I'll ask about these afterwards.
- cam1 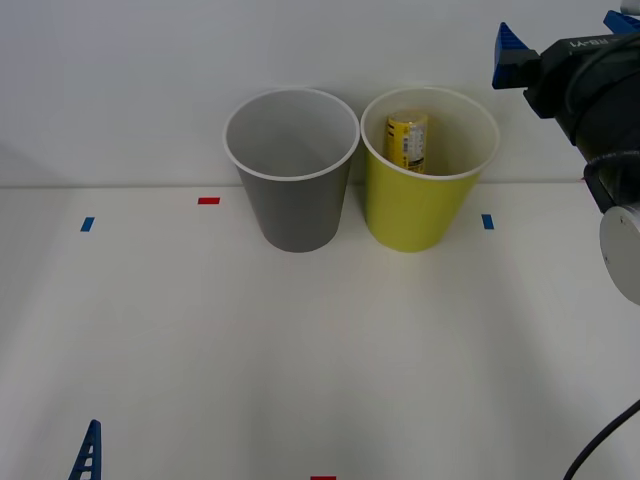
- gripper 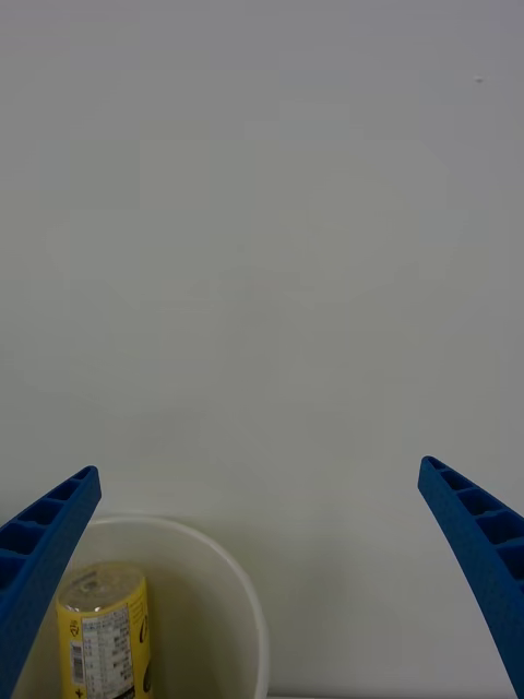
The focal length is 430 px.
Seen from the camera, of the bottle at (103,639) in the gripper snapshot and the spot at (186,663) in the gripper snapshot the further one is the spot at (186,663) in the gripper snapshot.
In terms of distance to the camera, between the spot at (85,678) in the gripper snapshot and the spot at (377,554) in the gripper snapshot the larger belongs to the spot at (377,554) in the gripper snapshot.
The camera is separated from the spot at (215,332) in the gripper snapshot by 29.2 cm.
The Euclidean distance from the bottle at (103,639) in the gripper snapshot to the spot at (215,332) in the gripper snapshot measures 23.1 cm.
